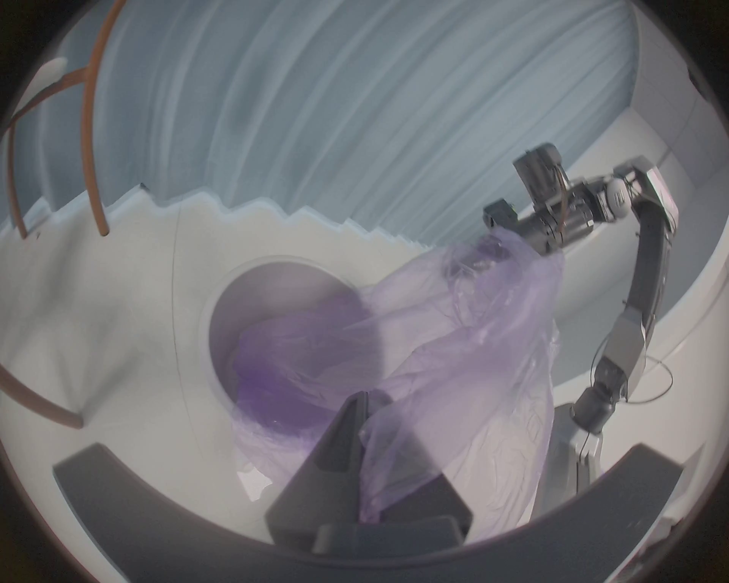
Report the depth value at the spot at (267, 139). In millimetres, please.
400 millimetres.

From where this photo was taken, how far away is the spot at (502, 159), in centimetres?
Estimated at 78.3 centimetres.

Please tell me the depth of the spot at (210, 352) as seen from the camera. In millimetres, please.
About 144 millimetres from the camera.

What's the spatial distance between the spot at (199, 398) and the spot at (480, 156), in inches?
Roughly 51.4 inches in a straight line.

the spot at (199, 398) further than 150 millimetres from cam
yes

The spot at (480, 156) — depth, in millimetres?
That's 753 millimetres.

